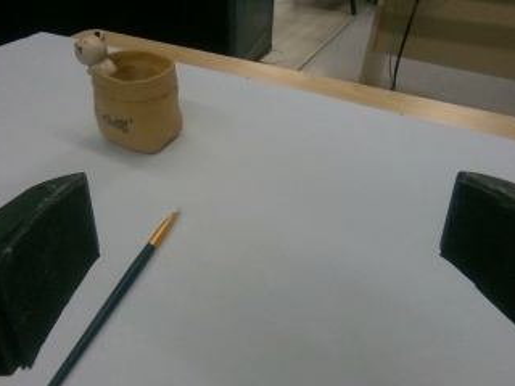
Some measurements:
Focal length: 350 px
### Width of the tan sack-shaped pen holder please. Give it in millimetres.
75 millimeters

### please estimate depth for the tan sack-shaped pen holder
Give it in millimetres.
316 millimeters

